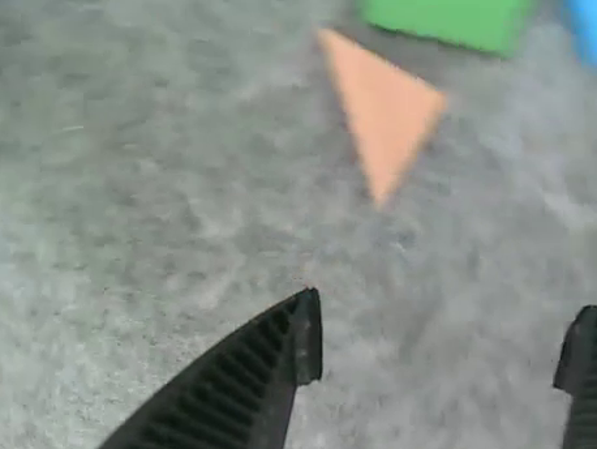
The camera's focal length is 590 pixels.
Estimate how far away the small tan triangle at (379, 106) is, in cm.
15.4
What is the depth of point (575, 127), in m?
0.16
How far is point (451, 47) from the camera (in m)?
0.15
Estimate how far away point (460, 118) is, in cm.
15.5
